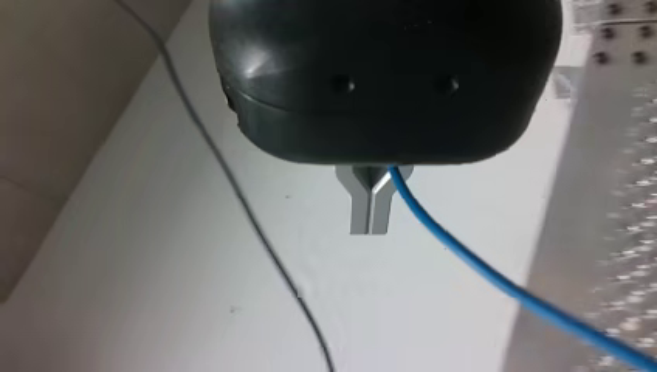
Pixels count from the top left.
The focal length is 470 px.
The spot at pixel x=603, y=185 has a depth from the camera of 0.375 m.
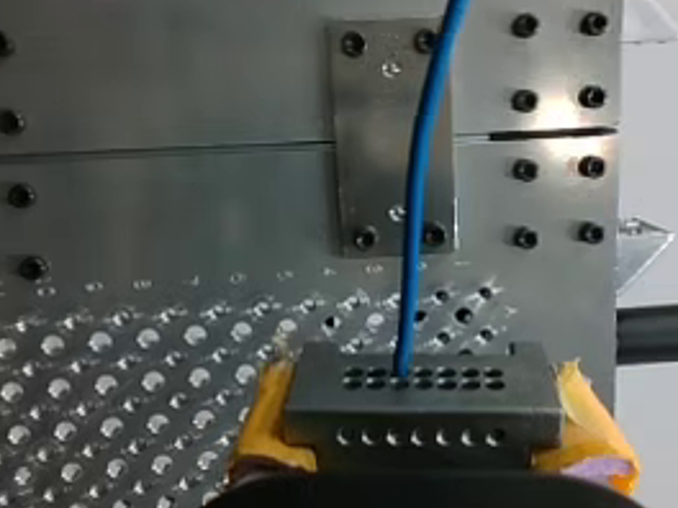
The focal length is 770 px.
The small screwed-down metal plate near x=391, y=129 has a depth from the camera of 0.328 m.
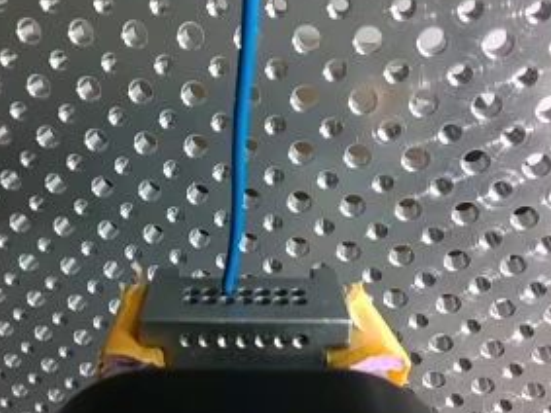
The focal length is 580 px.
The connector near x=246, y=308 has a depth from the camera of 0.114 m.
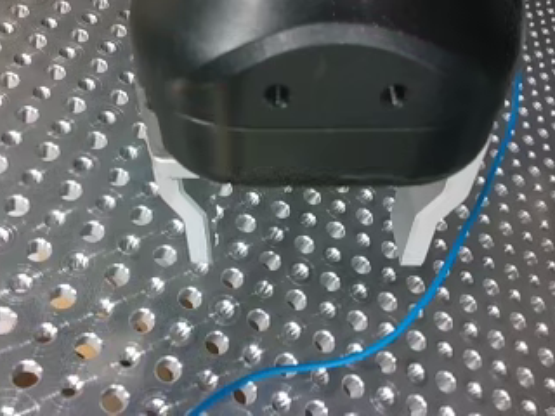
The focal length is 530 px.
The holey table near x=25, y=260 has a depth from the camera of 0.183 m.
